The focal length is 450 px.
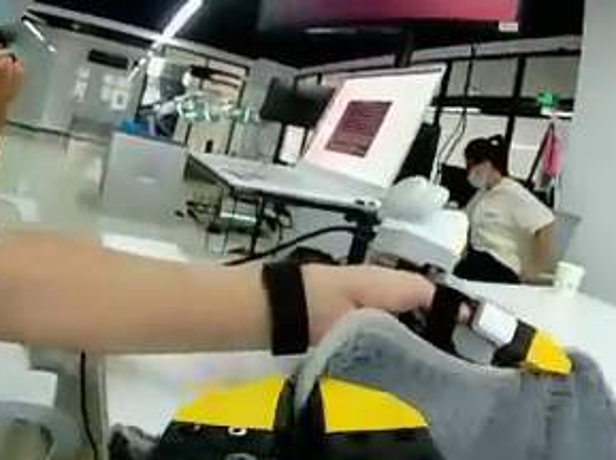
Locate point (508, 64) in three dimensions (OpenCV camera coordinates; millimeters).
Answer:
(2003, -1570, 3913)

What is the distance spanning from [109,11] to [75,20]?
490mm

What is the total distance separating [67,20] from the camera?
484.9cm

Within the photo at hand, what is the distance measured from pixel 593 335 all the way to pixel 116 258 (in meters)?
0.76

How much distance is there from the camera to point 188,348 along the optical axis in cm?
27.6

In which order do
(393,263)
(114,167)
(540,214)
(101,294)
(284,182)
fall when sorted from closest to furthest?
1. (101,294)
2. (393,263)
3. (284,182)
4. (540,214)
5. (114,167)

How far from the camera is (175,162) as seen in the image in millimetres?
3898

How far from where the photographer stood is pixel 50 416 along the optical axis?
13.71 inches

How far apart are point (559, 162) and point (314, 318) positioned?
110.81 inches

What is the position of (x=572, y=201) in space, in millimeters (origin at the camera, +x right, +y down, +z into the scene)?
(1709, -138, 2552)

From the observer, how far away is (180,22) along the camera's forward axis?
510.8 centimetres

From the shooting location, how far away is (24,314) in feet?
0.76

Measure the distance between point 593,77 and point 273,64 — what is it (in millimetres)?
3852

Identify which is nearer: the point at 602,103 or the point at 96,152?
the point at 602,103

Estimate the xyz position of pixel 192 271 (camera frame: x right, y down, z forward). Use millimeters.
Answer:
(-73, 28, 283)

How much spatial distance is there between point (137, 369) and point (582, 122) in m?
3.03

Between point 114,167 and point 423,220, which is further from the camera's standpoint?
point 114,167

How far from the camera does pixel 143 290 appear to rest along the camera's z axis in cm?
26.2

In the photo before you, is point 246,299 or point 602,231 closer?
point 246,299

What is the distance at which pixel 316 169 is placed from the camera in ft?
2.95

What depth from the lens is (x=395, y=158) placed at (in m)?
0.70

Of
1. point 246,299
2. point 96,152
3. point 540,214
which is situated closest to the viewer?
point 246,299

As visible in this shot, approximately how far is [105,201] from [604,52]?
4140 millimetres
